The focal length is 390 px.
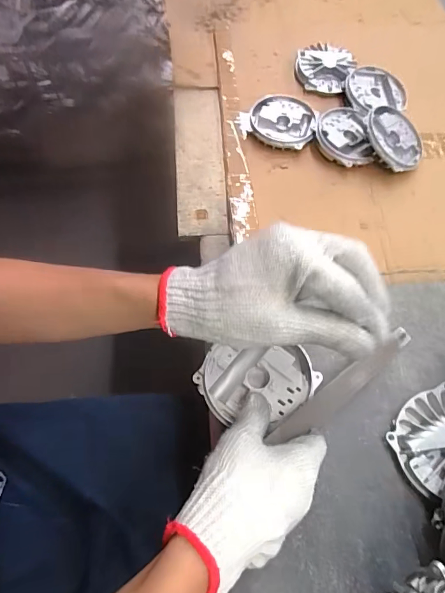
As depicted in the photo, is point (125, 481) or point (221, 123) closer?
point (125, 481)

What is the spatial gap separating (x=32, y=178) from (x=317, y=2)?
1.070 metres

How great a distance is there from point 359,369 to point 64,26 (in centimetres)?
154.5

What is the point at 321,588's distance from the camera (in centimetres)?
31.2

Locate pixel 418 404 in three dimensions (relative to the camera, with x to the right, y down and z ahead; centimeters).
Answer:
(19.7, 11.0, 37.7)

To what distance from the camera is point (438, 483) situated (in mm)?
337

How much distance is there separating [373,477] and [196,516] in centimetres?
19.4

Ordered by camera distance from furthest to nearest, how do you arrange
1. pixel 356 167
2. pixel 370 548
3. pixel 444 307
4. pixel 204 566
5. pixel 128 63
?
1. pixel 128 63
2. pixel 356 167
3. pixel 444 307
4. pixel 370 548
5. pixel 204 566

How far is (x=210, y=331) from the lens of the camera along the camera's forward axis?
0.902 ft

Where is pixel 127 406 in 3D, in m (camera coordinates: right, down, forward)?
(-0.132, 0.159, 0.541)

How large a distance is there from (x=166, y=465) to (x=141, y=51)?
1307 mm

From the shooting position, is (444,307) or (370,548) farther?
(444,307)

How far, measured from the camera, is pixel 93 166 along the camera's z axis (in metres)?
1.450

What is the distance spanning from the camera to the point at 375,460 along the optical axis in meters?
0.361

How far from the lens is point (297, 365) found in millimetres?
388

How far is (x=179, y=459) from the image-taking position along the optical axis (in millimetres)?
493

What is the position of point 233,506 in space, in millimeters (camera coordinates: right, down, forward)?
(8, 146, 257)

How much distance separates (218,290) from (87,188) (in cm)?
136.0

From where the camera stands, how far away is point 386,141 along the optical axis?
2.045 ft

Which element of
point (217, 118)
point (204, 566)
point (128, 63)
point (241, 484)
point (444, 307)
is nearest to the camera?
point (204, 566)

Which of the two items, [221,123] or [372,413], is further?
[221,123]

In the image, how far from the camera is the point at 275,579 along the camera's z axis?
31.1 cm

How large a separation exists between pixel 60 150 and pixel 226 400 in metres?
1.328
